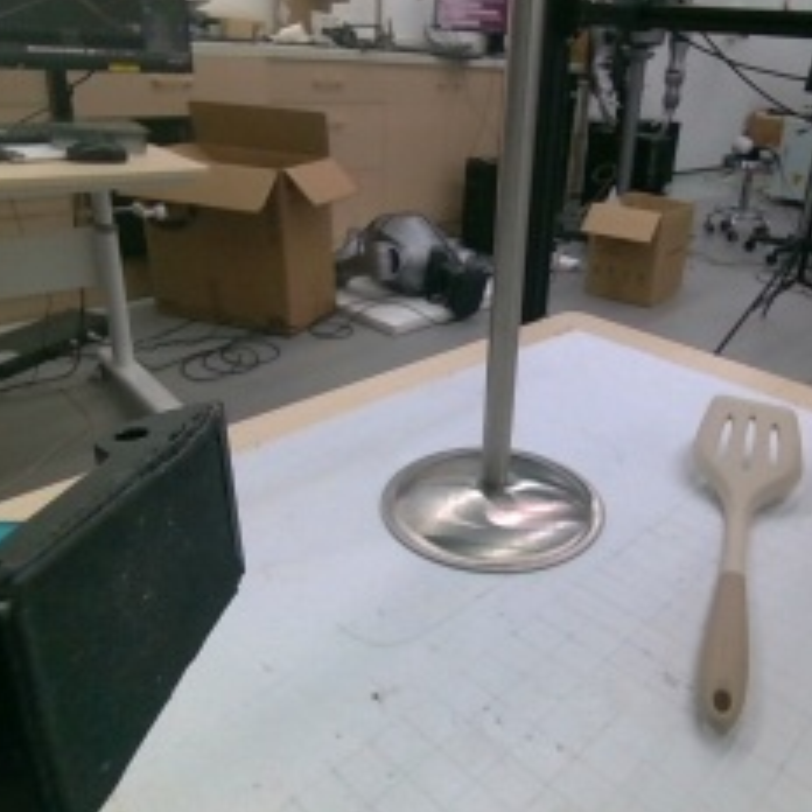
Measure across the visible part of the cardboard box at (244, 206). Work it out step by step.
Actual size ≈ 67.9 cm
Endpoints: (227, 319), (259, 108)
Apparent size = sqrt((259 - 227)^2 + (319 - 108)^2) = 213 px
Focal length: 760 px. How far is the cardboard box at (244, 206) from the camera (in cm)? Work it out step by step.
Depth = focal length * actual size / apparent size = 760 * 67.9 / 213 = 242.3 cm
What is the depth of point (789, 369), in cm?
254.7
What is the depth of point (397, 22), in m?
3.356
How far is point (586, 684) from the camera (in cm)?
37.8
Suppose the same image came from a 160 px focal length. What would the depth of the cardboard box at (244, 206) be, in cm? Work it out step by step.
Depth = focal length * actual size / apparent size = 160 * 67.9 / 213 = 51.0 cm
